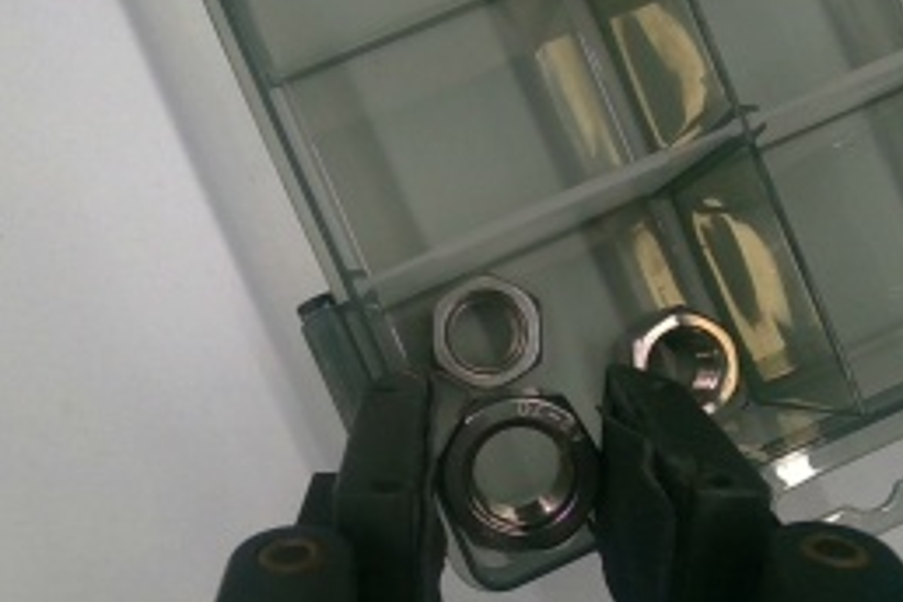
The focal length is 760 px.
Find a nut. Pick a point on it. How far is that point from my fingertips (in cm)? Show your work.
Where the fingertips would meet: at (514, 425), depth ≈ 11.2 cm
Nut: at (484, 292), depth ≈ 14.0 cm
Ahead = object depth − fingertip depth = 14.0 − 11.2 = 2.8 cm
Right of the fingertips ≈ -0.3 cm
Down from the fingertips ≈ -2.3 cm
Straight-line distance = √(ahead² + right² + down²) = √(2.8² + (-0.3)² + (-2.3)²) = 3.6 cm
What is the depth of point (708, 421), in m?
0.084
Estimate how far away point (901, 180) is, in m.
0.156
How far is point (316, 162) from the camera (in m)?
0.146
